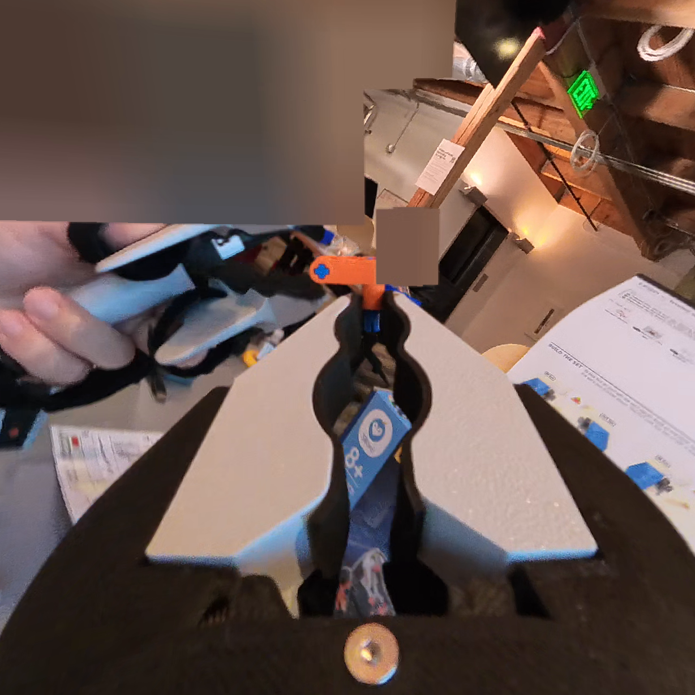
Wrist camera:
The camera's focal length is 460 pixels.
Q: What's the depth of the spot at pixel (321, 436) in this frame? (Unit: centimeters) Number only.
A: 8.4
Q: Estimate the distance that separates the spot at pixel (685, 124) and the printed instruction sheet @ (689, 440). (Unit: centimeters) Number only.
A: 458.0
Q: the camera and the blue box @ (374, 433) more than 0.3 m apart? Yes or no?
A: yes
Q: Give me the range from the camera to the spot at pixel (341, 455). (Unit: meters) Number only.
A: 0.080
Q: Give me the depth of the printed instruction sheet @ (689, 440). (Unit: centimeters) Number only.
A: 42.1
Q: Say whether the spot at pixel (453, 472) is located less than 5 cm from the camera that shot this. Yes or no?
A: no
